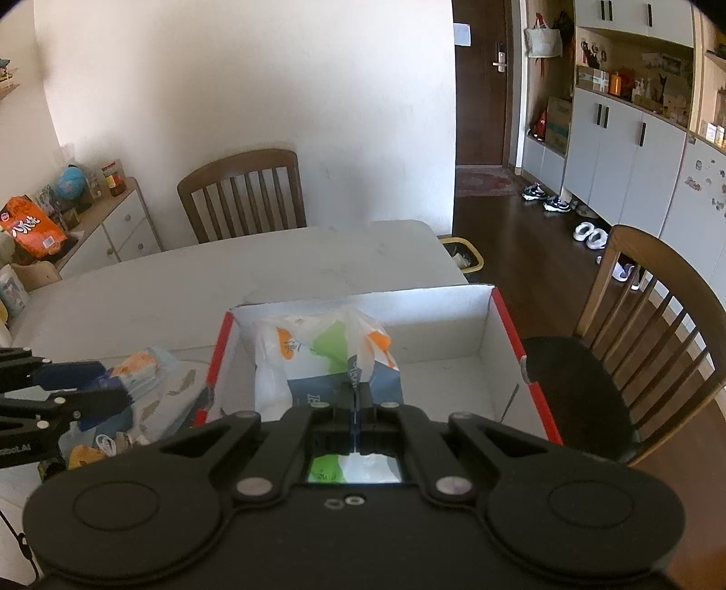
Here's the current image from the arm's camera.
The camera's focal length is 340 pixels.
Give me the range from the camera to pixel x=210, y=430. I'd say 0.08 metres.
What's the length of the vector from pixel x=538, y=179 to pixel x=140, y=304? They're about 2.94 metres apart.
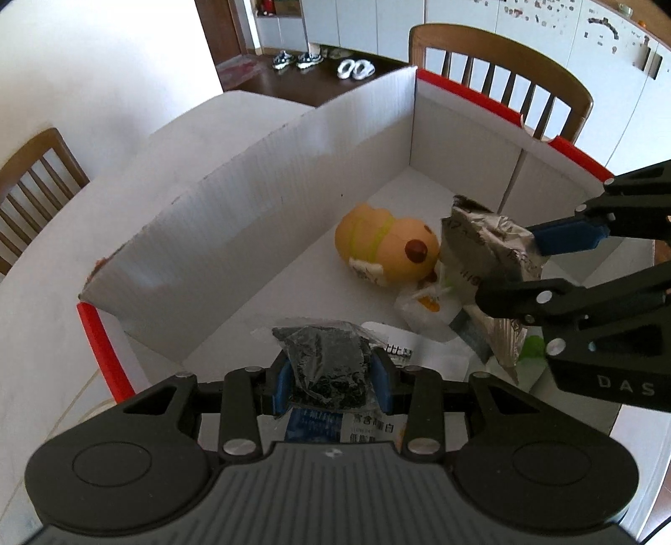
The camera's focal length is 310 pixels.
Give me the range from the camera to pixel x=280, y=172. I'd say 0.18 metres.
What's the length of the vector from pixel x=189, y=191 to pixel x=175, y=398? They're about 0.11 metres apart.
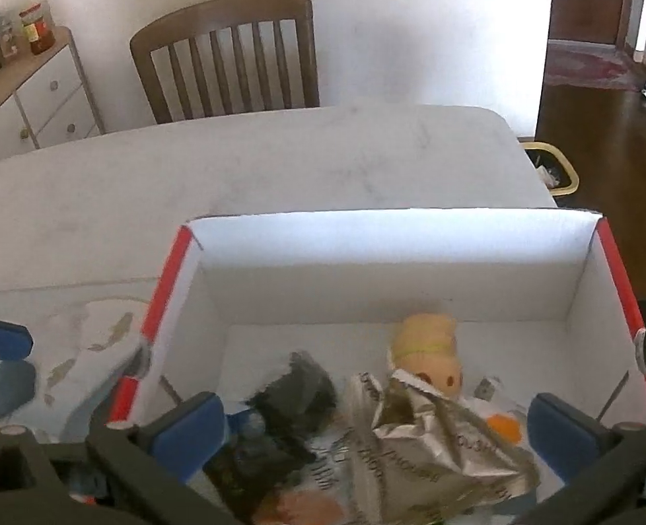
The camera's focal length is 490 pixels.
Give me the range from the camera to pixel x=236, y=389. I'd say 0.36 metres.
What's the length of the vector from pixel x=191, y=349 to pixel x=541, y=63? They're about 1.26 metres apart.
